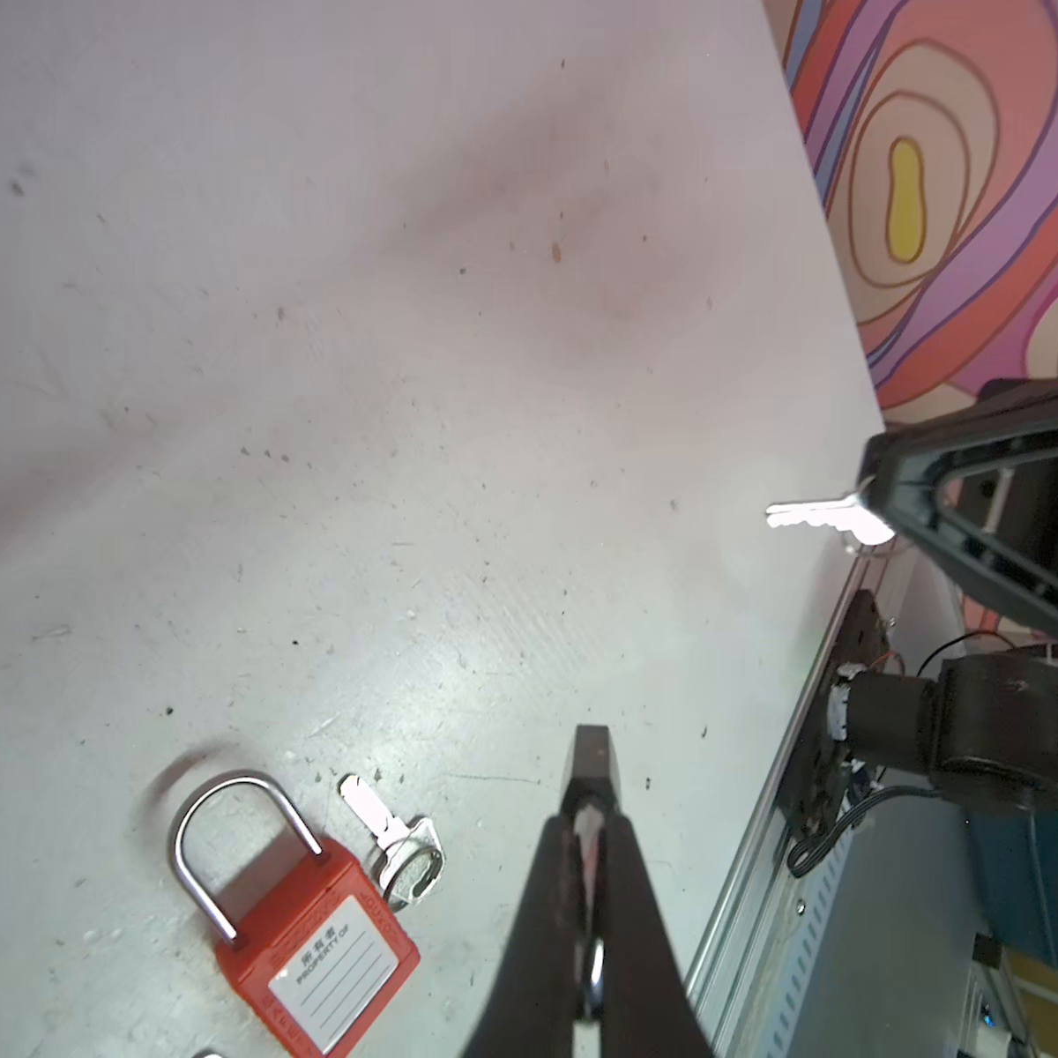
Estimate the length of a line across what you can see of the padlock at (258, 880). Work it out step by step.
True size ≈ 8.3 cm
Edges: (189, 800), (375, 1017)
Apparent size = √((375 - 189)² + (1017 - 800)²) = 286 px
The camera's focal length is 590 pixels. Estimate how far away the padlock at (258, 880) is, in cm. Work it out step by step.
Distance from the camera = focal length · true size / apparent size = 590 · 8.3 / 286 = 17.1 cm
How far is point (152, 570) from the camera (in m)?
0.162
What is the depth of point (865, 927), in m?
0.474
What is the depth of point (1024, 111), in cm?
43.6
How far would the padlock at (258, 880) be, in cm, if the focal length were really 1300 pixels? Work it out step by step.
Distance from the camera = focal length · true size / apparent size = 1300 · 8.3 / 286 = 37.7 cm
